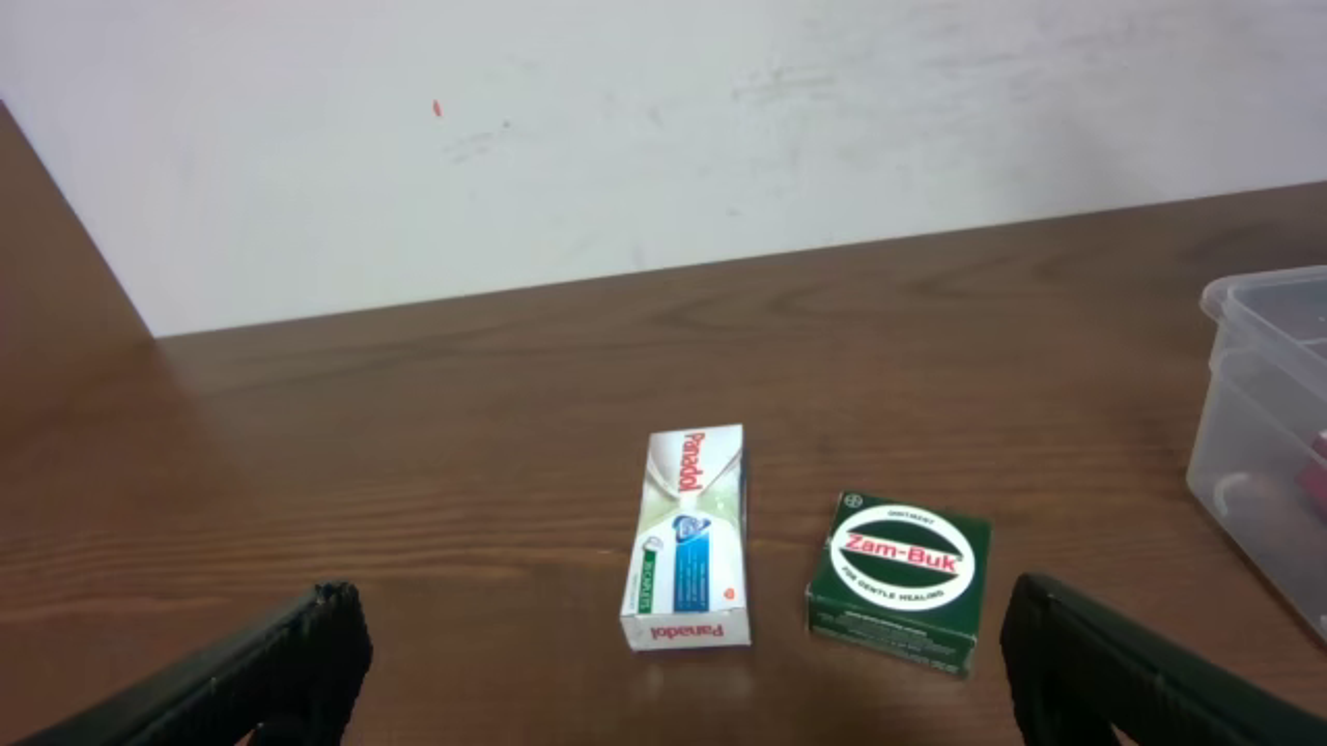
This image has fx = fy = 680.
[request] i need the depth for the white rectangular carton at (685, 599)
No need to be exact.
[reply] 27 cm
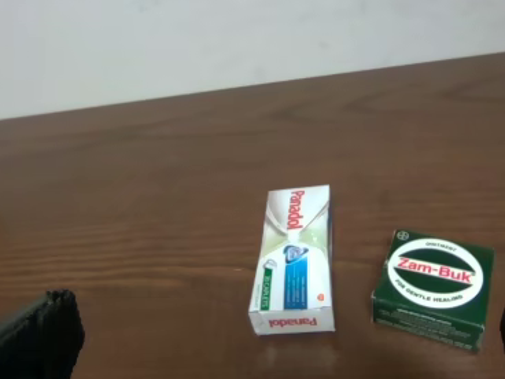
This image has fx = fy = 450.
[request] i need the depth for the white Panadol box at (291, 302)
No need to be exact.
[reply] 27 cm
